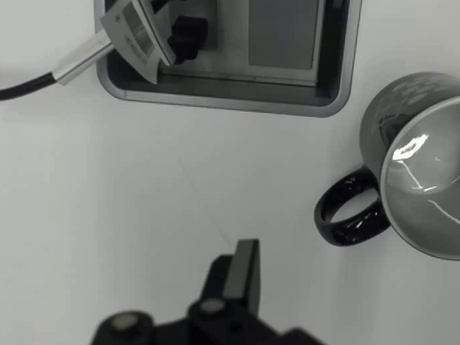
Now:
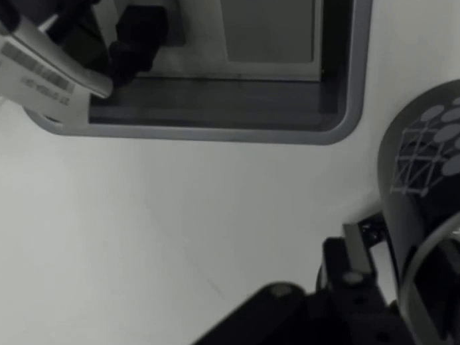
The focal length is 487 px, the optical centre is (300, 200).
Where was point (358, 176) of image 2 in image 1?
[348, 150]
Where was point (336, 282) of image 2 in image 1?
on the gripper
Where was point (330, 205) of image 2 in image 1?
[326, 173]
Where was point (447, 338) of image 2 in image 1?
on the gripper
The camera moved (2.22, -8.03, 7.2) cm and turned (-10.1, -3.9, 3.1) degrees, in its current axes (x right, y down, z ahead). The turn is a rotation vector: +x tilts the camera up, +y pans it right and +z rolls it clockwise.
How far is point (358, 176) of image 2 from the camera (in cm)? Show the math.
Same point in image 1: (348, 150)
Lens distortion: small
Without the rotation = (348, 150) rotated by (10.1, 3.9, -3.1) degrees = (379, 56)
Parallax in y = 56 − 176 = -120 px
Pixels from centre = 56 − 200 = -144 px
Depth = (focal length × move down − pixels from centre × move ahead) / parallax = (487 × (-8.03) − (-144) × 7.2) / (-120) = (-3910.61 − (-1036.8)) / (-120) = -2873.81 / (-120) = 23.9 cm
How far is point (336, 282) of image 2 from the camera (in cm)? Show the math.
Same point in image 1: it moves with the camera, so can't triangulate
Estimated depth ≈ 12.7 cm
